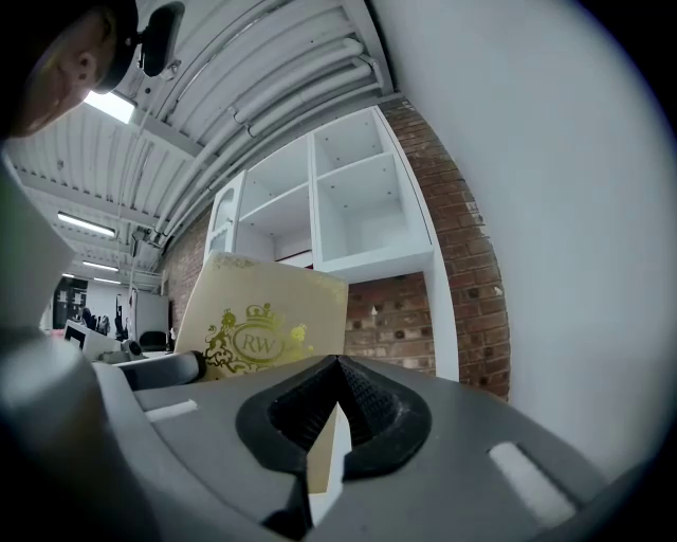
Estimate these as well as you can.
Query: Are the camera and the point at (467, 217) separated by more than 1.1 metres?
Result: No
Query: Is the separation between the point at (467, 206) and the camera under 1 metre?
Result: Yes
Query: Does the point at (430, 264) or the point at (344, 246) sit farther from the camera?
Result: The point at (344, 246)
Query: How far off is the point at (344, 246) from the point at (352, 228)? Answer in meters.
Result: About 0.112 metres
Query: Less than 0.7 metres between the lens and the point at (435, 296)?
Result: Yes
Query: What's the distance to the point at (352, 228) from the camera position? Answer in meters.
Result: About 0.684 metres
